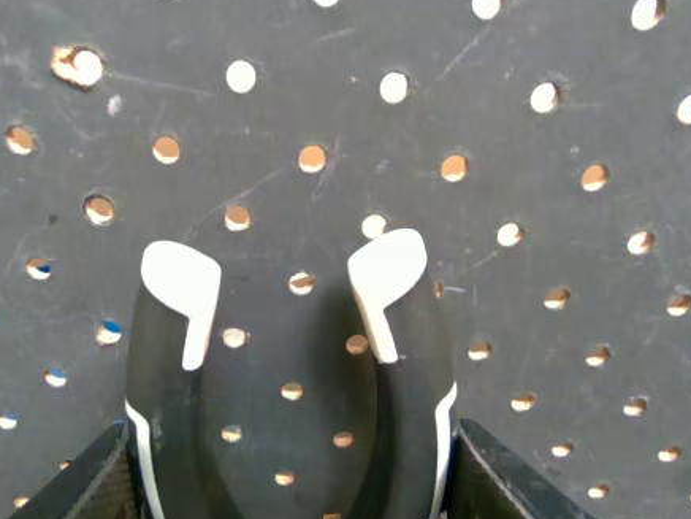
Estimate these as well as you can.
Depth comparison of the pegboard near (609, 440) and the point at (176, 280): the farther is the pegboard near (609, 440).
Depth comparison of the point at (309, 503) and the point at (164, 13): the farther is the point at (309, 503).
The point at (289, 183) has a depth from the camera of 9 centimeters.
Measured from the camera, the point at (183, 334) is 8 centimeters away.
The depth of the point at (18, 164) is 8 centimeters.
